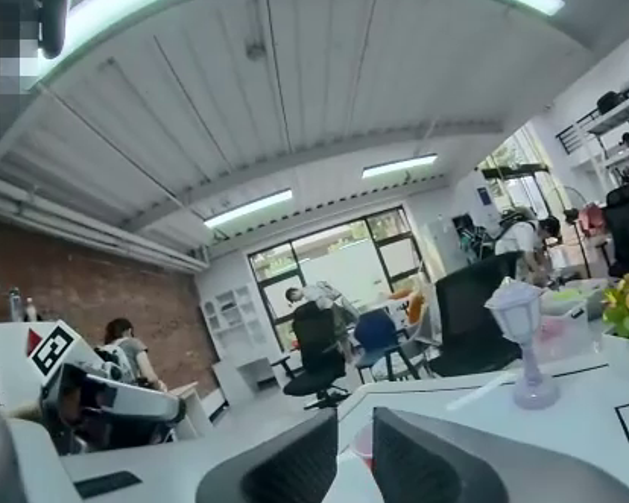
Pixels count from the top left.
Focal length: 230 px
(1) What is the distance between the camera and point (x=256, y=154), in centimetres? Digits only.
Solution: 264.0
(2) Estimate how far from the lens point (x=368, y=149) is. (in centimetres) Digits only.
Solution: 283.9
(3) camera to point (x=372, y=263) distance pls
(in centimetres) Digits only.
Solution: 428.6
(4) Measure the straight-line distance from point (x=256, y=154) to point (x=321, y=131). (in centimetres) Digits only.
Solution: 77.8
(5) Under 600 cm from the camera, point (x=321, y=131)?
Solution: yes
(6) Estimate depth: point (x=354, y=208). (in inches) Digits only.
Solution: 177.5
